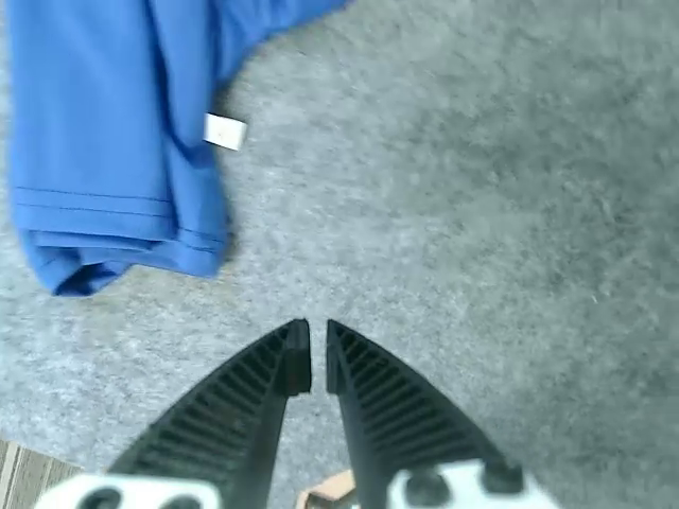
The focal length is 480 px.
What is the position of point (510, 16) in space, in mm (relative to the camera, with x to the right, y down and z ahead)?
(68, -88, 183)

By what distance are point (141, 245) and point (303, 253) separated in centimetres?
6.4

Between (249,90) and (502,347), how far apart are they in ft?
0.547

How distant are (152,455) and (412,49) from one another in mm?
165

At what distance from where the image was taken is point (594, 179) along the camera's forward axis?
0.208 m

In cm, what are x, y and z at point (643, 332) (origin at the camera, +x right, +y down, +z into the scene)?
(15.3, 4.0, 23.8)

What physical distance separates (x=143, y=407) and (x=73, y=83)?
150mm

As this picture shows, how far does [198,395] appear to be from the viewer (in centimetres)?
9.8

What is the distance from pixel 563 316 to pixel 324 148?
0.143m

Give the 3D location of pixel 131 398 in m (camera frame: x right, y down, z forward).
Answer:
(-0.095, 0.070, 0.231)

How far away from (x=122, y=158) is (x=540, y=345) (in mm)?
204

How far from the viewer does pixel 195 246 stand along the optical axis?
0.580ft

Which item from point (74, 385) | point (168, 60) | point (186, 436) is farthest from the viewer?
point (74, 385)

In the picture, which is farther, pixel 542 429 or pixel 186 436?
pixel 542 429

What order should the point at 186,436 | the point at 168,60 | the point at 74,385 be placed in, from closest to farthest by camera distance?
the point at 186,436 → the point at 168,60 → the point at 74,385

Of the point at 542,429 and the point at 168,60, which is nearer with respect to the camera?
the point at 168,60

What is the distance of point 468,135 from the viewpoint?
0.648 feet

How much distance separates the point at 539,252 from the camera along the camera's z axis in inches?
8.67

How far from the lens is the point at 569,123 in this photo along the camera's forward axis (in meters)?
0.198

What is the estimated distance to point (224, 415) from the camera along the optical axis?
0.303 feet

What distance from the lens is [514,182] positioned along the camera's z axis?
205mm

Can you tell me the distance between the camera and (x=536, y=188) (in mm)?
207
